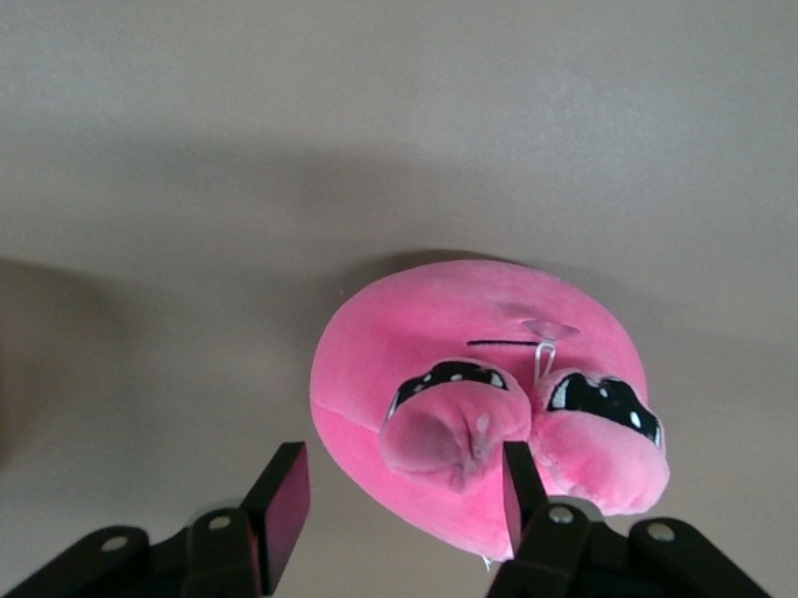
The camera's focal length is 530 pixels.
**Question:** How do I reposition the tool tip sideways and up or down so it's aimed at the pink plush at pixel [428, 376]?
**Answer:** 0.7 centimeters to the right, 1.5 centimeters up

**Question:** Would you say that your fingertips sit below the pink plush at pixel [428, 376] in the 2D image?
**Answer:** yes

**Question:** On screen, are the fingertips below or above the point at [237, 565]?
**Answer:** above

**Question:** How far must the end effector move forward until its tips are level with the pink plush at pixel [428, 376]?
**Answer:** about 4.1 centimeters

